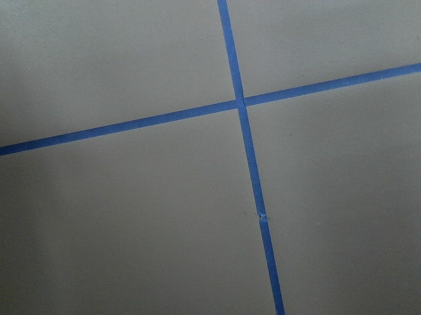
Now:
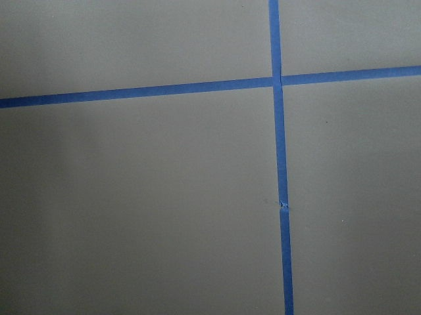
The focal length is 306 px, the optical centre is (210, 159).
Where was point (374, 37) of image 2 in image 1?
[324, 52]
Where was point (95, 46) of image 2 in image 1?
[71, 91]
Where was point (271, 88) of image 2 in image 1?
[236, 109]
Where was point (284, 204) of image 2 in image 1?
[262, 215]
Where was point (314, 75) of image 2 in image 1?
[274, 93]
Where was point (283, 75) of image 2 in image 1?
[245, 96]
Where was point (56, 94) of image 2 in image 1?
[41, 138]
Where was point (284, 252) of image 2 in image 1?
[268, 259]
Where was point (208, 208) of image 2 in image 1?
[192, 227]
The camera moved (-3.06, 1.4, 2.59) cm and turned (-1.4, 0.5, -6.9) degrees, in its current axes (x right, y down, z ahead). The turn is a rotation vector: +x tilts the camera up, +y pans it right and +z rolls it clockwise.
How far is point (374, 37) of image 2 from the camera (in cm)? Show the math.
In image 1: (324, 52)
Lens distortion: small
Without the rotation = (324, 52) rotated by (1.4, -0.5, 6.9) degrees = (334, 58)
Shift in x = 334 - 374 = -40 px
Pixels from centre = 334 - 210 = 124 px
Depth = (focal length * move right - pixels from centre * move ahead) / shift = (306 * (-3.06) - 124 * 2.59) / (-40) = (-936.36 - 321.16) / (-40) = -1257.52 / (-40) = 31.4 cm
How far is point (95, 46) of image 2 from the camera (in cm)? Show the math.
In image 1: (71, 91)
Lens distortion: small
Without the rotation = (71, 91) rotated by (1.4, -0.5, 6.9) degrees = (77, 66)
Shift in y = 66 - 46 = 20 px
Pixels from centre = 66 - 159 = -93 px
Depth = (focal length * move down - pixels from centre * move ahead) / shift = (306 * 1.4 - (-93) * 2.59) / 20 = (428.4 - (-240.87)) / 20 = 669.27 / 20 = 33.5 cm
